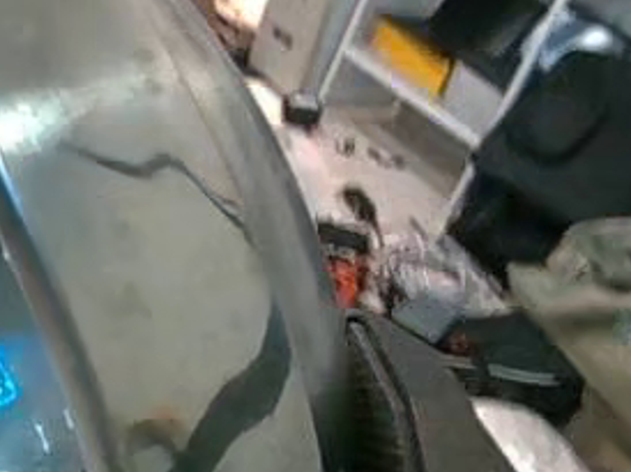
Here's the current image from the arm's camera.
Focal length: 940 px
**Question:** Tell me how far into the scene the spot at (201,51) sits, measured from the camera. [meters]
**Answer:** Approximately 0.077 m.

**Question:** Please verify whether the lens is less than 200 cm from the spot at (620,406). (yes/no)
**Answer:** yes

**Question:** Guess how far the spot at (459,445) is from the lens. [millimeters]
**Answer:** Maybe 77 mm.

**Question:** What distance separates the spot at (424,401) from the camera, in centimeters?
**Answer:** Its depth is about 8.1 cm.

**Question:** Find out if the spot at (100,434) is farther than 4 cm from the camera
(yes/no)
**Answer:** yes

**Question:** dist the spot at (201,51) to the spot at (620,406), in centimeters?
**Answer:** Approximately 107.2 cm.

